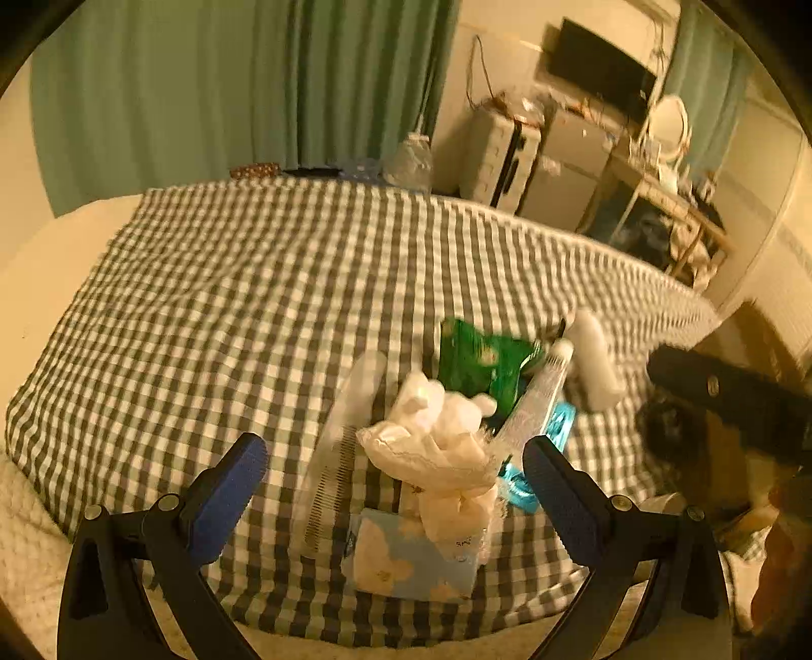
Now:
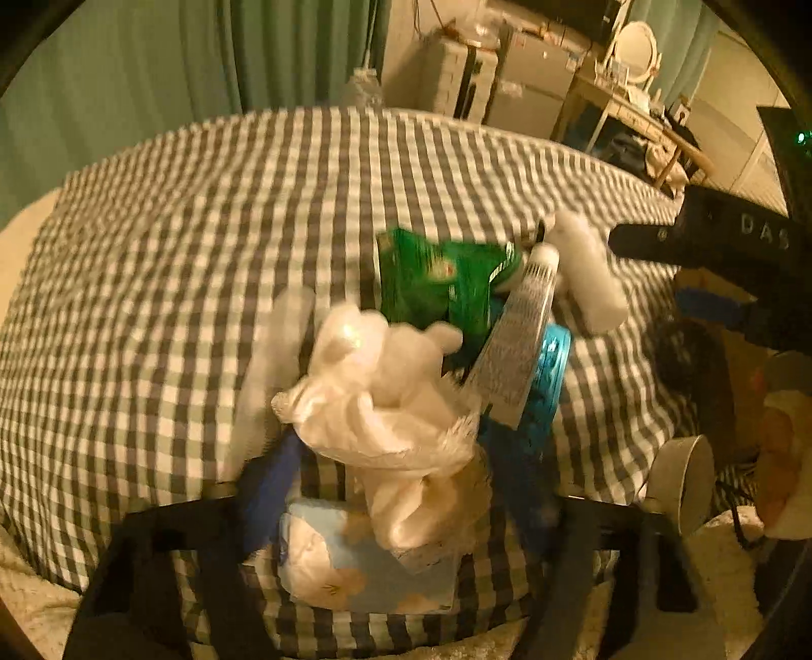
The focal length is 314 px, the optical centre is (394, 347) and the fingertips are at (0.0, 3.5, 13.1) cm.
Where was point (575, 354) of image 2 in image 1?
[577, 425]
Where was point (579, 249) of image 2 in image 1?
[590, 344]
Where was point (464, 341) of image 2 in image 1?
[497, 409]
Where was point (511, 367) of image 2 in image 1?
[528, 430]
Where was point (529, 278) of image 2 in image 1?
[548, 366]
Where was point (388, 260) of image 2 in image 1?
[448, 343]
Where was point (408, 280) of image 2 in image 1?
[462, 360]
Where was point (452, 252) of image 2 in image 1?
[496, 344]
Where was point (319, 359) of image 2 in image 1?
[400, 410]
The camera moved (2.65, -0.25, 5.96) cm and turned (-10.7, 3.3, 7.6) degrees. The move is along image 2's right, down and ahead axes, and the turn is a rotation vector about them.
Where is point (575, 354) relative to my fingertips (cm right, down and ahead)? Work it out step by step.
Same point in image 1: (577, 425)
Lens distortion: too large to triangulate
Depth by eye ≈ 17.9 cm
Right of the camera ≈ 11.7 cm
Down from the camera ≈ 0.5 cm
From the fingertips = (right, down, depth) − fingertips = (11.7, 0.5, 17.9) − (0.0, 3.5, 13.1) = (11.7, -3.0, 4.8) cm
Would closing now pinch that exact spot? no
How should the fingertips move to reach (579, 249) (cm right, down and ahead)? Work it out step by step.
Same point in image 1: (590, 344)
Lens distortion: too large to triangulate
Depth by eye ≈ 18.5 cm
Right of the camera ≈ 13.1 cm
Down from the camera ≈ -6.9 cm
From the fingertips = (right, down, depth) − fingertips = (13.1, -6.9, 18.5) − (0.0, 3.5, 13.1) = (13.1, -10.4, 5.4) cm
Would closing now pinch that exact spot? no
